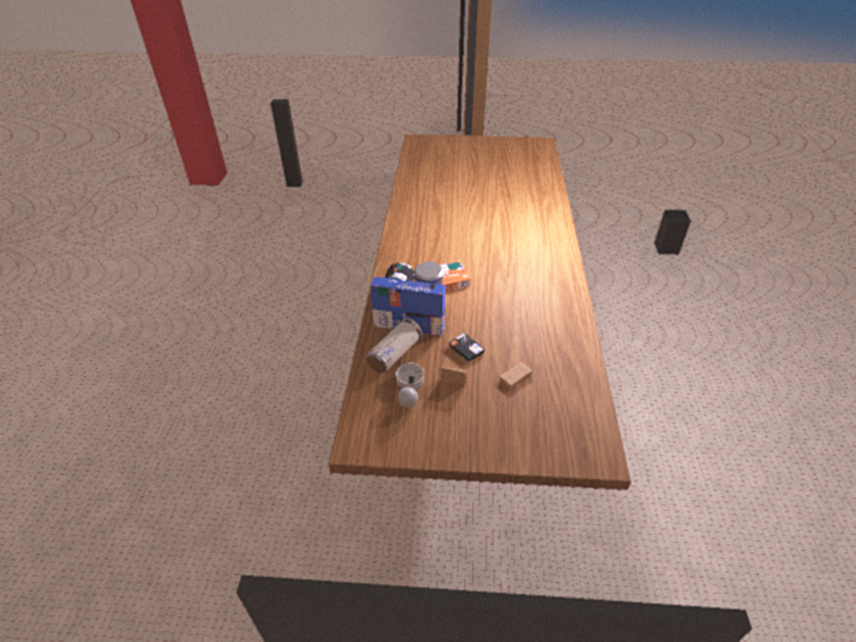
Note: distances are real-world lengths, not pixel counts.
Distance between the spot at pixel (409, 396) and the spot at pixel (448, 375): 10 cm
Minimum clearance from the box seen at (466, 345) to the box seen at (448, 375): 6 cm
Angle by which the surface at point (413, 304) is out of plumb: 0°
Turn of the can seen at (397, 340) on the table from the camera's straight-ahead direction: 35°
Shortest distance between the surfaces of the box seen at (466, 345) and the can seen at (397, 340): 6 cm
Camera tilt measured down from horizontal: 42°
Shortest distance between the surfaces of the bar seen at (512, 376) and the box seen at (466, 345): 8 cm
